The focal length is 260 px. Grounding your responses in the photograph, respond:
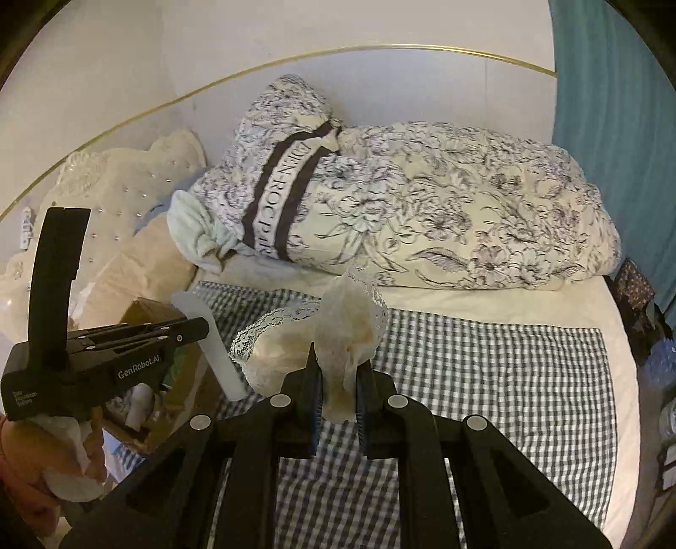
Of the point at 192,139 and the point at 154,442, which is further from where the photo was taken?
the point at 192,139

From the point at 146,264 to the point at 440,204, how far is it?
0.794 m

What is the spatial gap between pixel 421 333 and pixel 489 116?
0.992m

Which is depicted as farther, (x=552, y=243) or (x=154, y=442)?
(x=552, y=243)

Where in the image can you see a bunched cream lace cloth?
[334,334]

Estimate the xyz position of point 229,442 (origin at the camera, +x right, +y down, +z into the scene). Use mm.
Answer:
(-32, 47, 61)

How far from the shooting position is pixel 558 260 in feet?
1.489

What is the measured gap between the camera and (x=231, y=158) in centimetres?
78.3

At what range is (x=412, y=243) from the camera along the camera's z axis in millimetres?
518

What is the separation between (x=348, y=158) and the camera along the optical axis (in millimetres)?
614

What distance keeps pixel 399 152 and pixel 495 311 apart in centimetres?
45.2

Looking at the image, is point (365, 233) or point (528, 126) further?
point (528, 126)

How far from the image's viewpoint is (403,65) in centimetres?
77.8

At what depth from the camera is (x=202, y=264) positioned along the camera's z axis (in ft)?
2.286

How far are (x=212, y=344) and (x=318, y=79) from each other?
4.022 ft

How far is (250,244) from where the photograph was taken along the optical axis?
2.014 ft

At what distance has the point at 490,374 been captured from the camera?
400 mm

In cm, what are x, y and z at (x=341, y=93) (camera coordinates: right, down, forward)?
(1.5, -86.3, 95.4)
